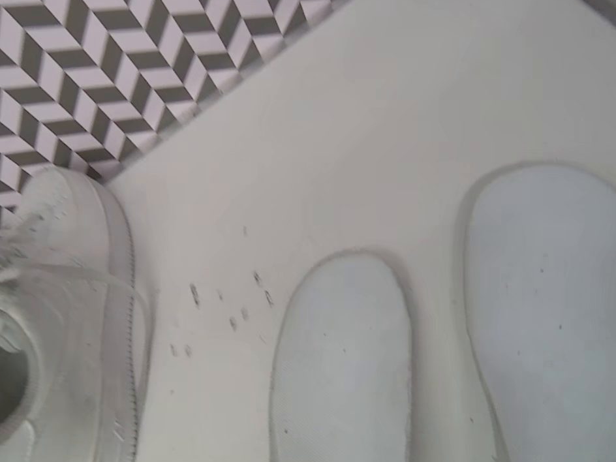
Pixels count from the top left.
What's the depth to point (357, 444)? A rough figure will do.
24cm
how much farther is point (568, 2) compared to point (254, 444)
A rough figure will do.
9cm
What's the camera depth reading for point (332, 312)? A rough figure will do.
28cm
Give the depth of point (464, 163) relative to the camera. A rough figure will do.
30cm
Depth reading at point (47, 267)? A rough figure will do.
25cm
How far is point (47, 267) away from point (332, 312)? A rough figure will do.
18cm
